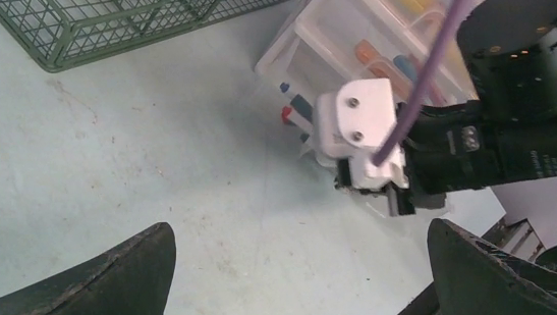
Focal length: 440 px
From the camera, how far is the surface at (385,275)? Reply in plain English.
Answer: The depth of the surface at (385,275) is 16.4 inches.
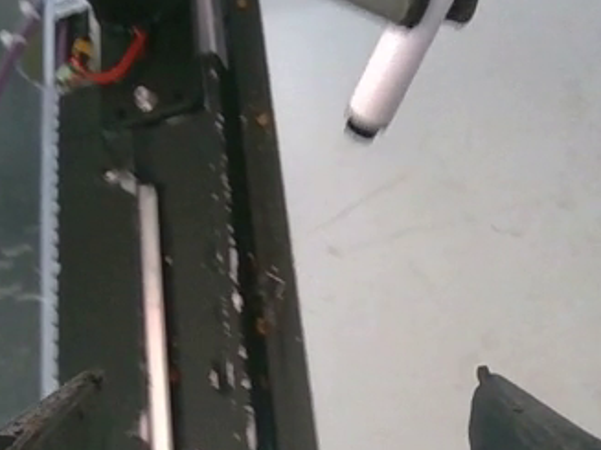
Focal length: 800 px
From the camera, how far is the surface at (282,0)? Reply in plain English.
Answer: The depth of the surface at (282,0) is 21.0 inches.
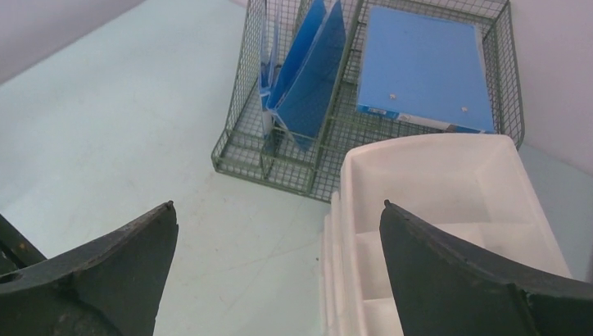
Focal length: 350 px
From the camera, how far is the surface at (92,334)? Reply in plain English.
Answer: The depth of the surface at (92,334) is 3.1 inches.
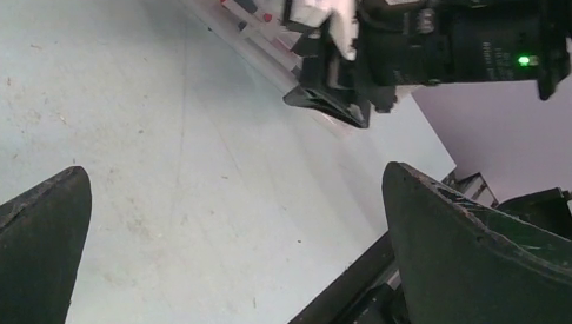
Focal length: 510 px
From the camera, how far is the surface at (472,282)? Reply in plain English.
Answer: The depth of the surface at (472,282) is 3.9 inches.
